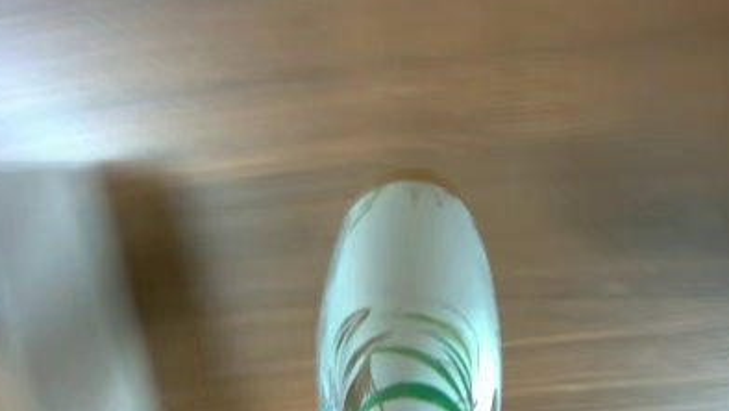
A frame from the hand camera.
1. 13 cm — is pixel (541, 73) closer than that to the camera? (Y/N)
N
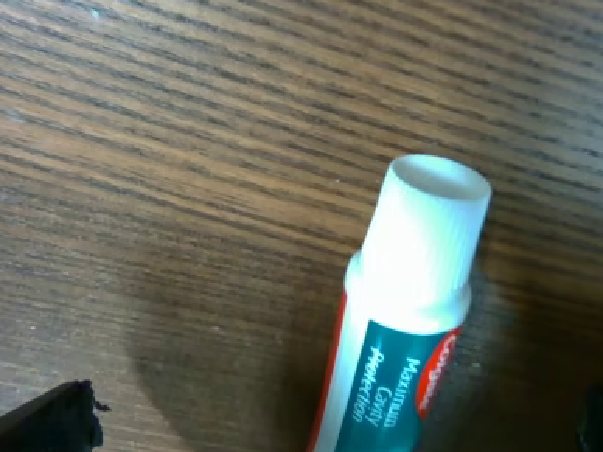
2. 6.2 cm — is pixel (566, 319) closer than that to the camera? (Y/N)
N
